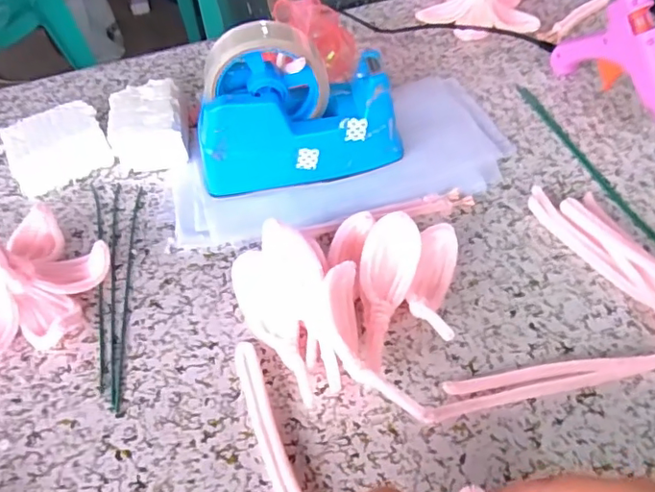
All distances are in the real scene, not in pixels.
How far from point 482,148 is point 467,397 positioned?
0.706ft

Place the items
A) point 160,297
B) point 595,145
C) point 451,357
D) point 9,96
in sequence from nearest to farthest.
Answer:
point 451,357, point 160,297, point 595,145, point 9,96

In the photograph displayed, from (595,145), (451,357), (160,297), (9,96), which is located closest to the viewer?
(451,357)

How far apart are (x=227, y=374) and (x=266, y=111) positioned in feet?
0.60

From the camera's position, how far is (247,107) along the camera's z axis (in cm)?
40.4

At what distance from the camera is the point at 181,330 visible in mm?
382

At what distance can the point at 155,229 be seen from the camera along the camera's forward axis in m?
0.44

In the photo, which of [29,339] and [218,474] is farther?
[29,339]

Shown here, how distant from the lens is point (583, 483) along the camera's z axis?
22.9 centimetres

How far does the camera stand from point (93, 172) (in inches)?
19.08

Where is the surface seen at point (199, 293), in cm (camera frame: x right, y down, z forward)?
(-9.0, 3.3, 40.0)

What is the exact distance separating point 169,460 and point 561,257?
0.942 feet

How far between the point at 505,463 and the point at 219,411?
0.17 meters

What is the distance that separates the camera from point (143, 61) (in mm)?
590

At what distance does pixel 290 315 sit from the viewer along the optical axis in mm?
367

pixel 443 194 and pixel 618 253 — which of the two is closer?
pixel 618 253

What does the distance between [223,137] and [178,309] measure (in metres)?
0.13

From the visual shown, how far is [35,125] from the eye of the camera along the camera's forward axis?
0.47m

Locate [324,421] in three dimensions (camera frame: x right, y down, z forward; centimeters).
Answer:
(-0.2, 10.3, 33.6)

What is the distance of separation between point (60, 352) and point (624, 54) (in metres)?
0.47

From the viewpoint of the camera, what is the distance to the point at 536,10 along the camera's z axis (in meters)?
0.59

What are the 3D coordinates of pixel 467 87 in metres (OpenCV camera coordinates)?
(0.127, -0.143, 0.518)

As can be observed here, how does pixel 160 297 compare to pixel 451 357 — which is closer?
pixel 451 357
